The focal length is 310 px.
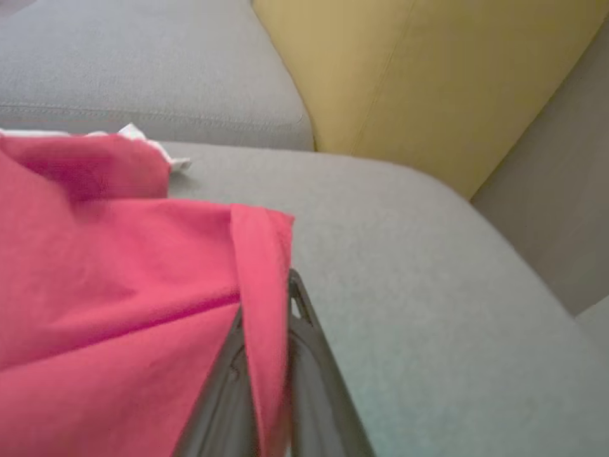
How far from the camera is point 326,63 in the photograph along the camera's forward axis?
1.753 ft

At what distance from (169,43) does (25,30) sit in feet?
0.72

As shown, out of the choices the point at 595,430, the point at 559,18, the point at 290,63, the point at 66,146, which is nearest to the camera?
the point at 66,146

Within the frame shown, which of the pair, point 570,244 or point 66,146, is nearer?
point 66,146

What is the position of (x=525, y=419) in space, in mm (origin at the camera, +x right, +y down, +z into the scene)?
(129, 111, 182)

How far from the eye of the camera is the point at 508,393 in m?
0.19

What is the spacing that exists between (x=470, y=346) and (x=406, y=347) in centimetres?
4.9

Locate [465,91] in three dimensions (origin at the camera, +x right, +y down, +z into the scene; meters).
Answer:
(0.212, -0.181, 0.448)

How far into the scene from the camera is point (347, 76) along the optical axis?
0.48 metres

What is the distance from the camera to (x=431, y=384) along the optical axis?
0.580 feet

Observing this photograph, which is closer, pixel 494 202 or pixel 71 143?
pixel 71 143

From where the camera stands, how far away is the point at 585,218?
1.598 ft

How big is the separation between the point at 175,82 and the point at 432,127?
0.37 m

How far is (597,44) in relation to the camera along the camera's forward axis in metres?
0.46

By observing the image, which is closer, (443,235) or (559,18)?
(443,235)

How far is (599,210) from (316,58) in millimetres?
492

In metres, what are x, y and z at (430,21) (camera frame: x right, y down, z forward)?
(0.143, -0.237, 0.388)

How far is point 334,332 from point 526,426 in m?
0.12

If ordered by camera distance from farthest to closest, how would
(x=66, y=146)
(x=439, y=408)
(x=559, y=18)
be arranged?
(x=559, y=18)
(x=439, y=408)
(x=66, y=146)

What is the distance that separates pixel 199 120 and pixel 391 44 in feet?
0.87

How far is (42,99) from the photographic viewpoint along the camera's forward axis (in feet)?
1.22

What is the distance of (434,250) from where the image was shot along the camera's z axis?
274 millimetres

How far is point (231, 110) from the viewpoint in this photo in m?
0.45
